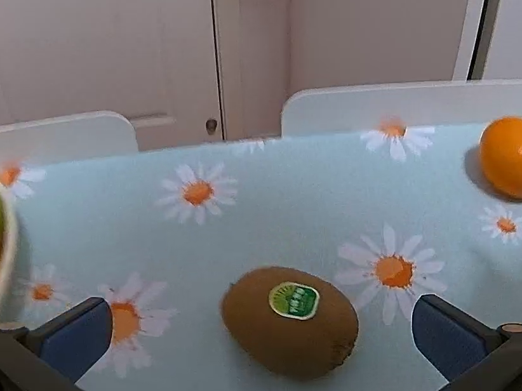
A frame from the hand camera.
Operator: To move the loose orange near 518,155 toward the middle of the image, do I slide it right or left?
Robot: left
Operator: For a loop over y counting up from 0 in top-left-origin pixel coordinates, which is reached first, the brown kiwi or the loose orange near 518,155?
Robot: the loose orange
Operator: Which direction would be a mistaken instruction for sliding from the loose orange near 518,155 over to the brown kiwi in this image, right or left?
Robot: right
